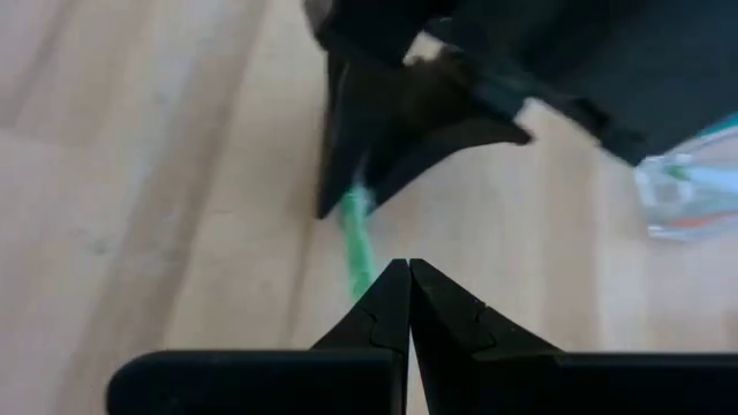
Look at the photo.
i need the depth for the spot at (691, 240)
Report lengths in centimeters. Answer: 28.6 cm.
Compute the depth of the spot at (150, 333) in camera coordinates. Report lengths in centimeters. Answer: 14.0 cm.
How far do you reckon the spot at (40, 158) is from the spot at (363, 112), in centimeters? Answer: 12.4 cm.
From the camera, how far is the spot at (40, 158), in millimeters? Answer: 139 mm.
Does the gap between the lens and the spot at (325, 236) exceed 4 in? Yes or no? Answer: Yes.
